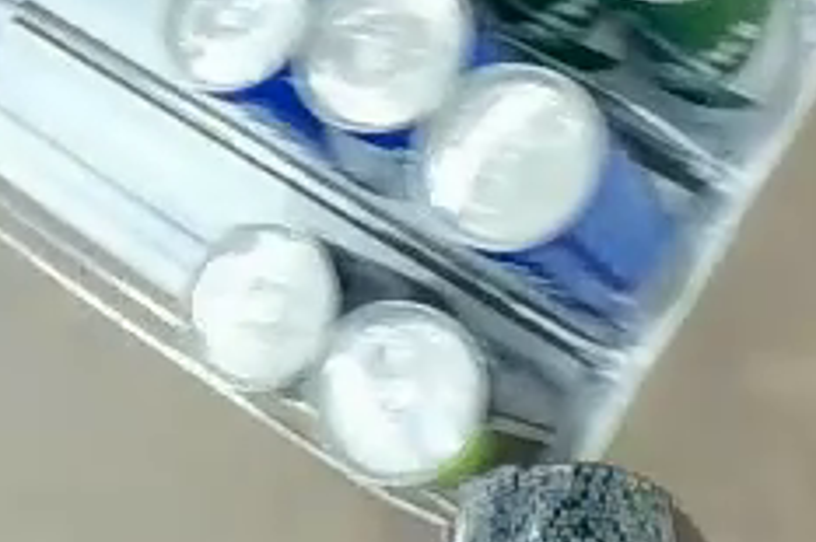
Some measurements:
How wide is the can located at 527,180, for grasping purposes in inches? 1.8 inches.
